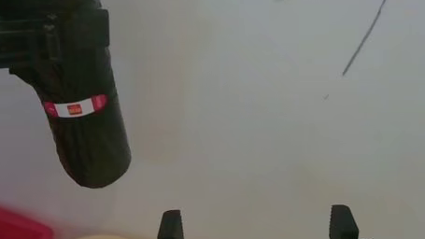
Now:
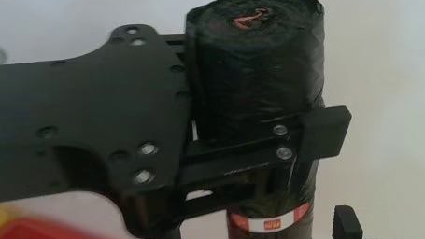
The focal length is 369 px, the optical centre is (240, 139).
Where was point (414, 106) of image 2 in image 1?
[253, 71]
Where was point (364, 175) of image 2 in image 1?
[222, 129]
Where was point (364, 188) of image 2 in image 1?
[223, 140]
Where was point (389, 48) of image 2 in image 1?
[230, 24]
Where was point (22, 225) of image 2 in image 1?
out of view
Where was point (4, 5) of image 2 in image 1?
out of view
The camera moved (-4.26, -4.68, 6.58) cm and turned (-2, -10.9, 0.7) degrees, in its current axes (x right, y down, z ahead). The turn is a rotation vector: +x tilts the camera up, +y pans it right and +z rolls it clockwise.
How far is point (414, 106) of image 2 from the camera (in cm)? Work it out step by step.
In image 1: (253, 71)
Lens distortion: small
With the camera's turn undone = (253, 71) rotated by (2, 10.9, -0.7) degrees = (324, 55)
Disparity in x = 324 - 414 = -90 px
Pixels from centre = 324 - 240 = 84 px
Depth = (focal length · move right - pixels from centre · move ahead) / disparity = (369 · (-4.26) - 84 · 6.58) / (-90) = (-1571.94 - 552.72) / (-90) = -2124.66 / (-90) = 23.6 cm
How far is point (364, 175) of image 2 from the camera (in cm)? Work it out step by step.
In image 1: (222, 129)
Lens distortion: small
With the camera's turn undone = (222, 129) rotated by (2, 10.9, -0.7) degrees = (292, 116)
Disparity in x = 292 - 364 = -72 px
Pixels from centre = 292 - 240 = 52 px
Depth = (focal length · move right - pixels from centre · move ahead) / disparity = (369 · (-4.26) - 52 · 6.58) / (-72) = (-1571.94 - 342.16) / (-72) = -1914.1 / (-72) = 26.6 cm
